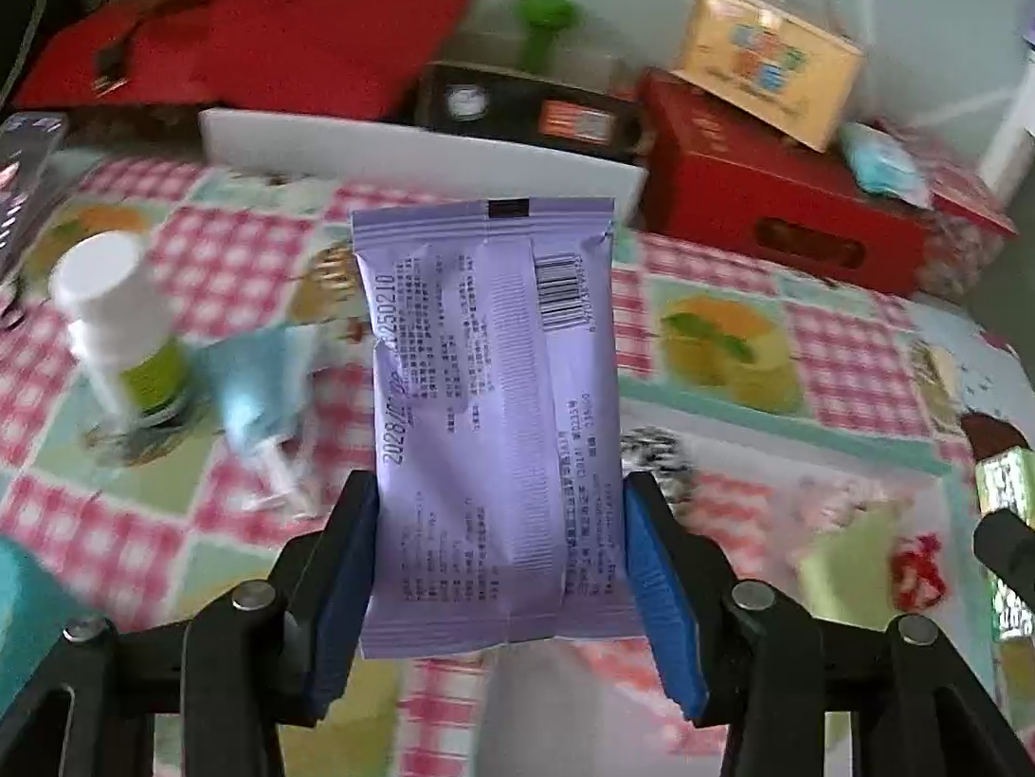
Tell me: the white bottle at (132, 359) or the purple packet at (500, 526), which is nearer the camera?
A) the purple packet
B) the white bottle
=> A)
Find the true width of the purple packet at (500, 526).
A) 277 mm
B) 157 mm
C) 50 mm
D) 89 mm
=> C)
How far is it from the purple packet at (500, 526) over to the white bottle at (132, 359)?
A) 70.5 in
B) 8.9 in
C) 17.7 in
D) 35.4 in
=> B)
